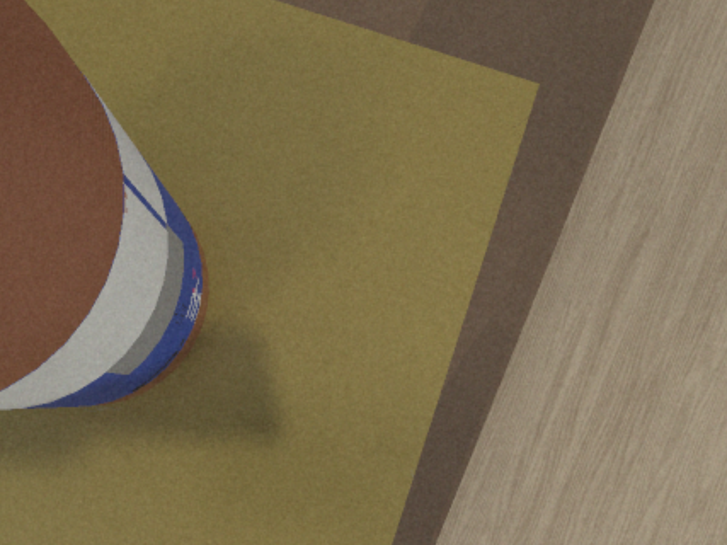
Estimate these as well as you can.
How far from the camera would you say the point at <579, 370> is in cm? Number only. Answer: 106.2
Give the 3D distance separating the point at <91, 407> and the point at <263, 269>. I need it in cm. Number only. Answer: 6.2
what is distance of the point at <336, 104> to the camera
I need it in cm. Number only. Answer: 24.8
